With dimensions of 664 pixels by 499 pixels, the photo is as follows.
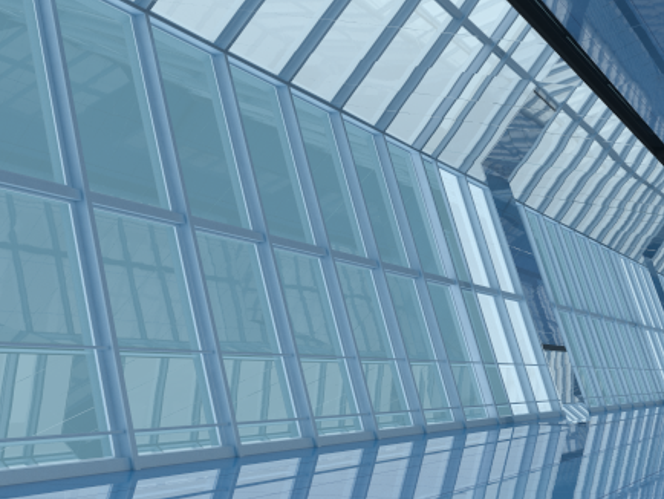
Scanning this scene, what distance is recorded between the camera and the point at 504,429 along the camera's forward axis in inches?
799

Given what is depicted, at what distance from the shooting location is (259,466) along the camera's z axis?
1193 cm

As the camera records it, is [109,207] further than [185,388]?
No

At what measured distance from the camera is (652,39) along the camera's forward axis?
11.9 metres

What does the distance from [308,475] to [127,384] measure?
2692cm

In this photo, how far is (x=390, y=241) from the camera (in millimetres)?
38274

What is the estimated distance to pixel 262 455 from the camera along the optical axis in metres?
13.5

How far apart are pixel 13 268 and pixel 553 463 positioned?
30.8 m

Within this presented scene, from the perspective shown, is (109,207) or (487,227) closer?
(109,207)

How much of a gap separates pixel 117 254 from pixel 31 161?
5442 millimetres

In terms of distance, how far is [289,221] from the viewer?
36.8 m

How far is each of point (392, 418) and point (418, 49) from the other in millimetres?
22692

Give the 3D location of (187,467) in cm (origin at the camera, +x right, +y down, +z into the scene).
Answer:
(-120, 173, 1167)

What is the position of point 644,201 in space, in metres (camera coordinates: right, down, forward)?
(5.78, -0.91, 24.55)

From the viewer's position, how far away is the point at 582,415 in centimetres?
2388

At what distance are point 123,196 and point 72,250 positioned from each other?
2.19 meters

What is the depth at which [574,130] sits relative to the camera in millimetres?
17004

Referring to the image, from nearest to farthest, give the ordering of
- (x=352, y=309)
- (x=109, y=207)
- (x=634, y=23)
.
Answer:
(x=634, y=23) → (x=109, y=207) → (x=352, y=309)

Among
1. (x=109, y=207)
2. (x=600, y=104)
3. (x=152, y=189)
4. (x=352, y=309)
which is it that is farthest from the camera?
(x=152, y=189)

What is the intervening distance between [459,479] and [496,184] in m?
14.0

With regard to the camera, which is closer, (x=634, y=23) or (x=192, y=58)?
(x=634, y=23)

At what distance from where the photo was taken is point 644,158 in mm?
18414

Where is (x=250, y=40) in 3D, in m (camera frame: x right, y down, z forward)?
(-0.93, -2.33, 14.67)
